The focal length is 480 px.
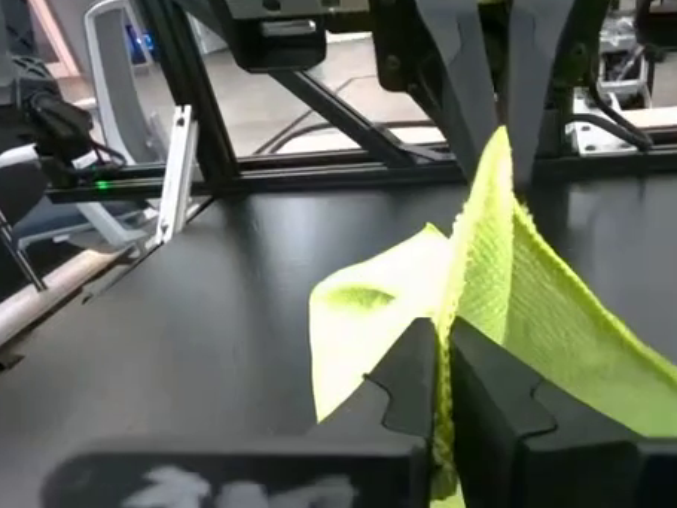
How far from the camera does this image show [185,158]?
20.81 inches

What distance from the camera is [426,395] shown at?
0.07 metres

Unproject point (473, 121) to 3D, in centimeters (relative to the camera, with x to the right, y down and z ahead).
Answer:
(3.7, -3.6, 12.7)

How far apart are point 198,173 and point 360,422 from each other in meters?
0.54

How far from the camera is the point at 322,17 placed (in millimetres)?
170

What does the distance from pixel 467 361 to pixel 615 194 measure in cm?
38.0

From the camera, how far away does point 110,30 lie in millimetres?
1421

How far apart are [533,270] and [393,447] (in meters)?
0.09

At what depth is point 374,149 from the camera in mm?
493

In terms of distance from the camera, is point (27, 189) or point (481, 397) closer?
point (481, 397)

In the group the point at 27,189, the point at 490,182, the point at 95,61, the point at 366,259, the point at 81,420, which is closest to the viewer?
the point at 490,182

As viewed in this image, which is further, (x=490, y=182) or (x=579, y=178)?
(x=579, y=178)

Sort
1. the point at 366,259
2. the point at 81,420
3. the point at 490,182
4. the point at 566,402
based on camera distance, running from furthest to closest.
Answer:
the point at 366,259, the point at 81,420, the point at 490,182, the point at 566,402

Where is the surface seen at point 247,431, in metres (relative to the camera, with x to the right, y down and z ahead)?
(-0.048, 0.096, 0.268)

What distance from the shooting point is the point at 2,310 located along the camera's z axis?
2.19m

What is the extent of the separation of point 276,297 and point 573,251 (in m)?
0.22

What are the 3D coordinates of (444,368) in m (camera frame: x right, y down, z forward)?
(0.020, 0.022, 0.090)

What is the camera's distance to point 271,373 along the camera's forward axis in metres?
0.30

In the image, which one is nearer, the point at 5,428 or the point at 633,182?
the point at 5,428

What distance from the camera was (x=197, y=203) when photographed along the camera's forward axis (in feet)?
1.84

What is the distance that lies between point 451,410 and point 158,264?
0.42 m

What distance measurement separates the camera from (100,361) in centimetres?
35.1

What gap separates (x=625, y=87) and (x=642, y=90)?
71mm
